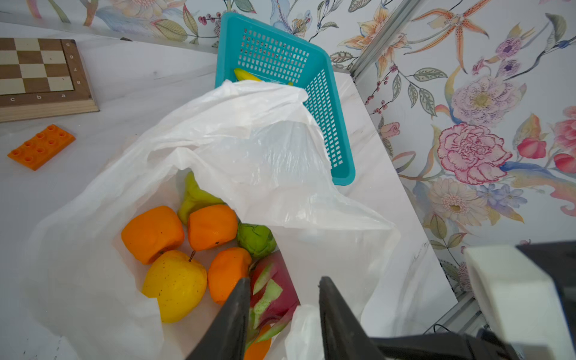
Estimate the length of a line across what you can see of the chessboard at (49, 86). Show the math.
Real size ≈ 12.8 cm
Edge pixels: (49, 38), (49, 116)
Size in the image = 116 - 38 = 78 px
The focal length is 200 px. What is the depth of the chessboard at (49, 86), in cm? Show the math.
Depth = focal length × real size / size in the image = 200 × 12.8 / 78 = 32.8 cm
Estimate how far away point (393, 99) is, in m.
0.667
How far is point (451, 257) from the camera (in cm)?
57.2
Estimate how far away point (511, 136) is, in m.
0.447
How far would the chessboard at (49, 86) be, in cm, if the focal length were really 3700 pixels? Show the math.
Depth = focal length × real size / size in the image = 3700 × 12.8 / 78 = 607.2 cm
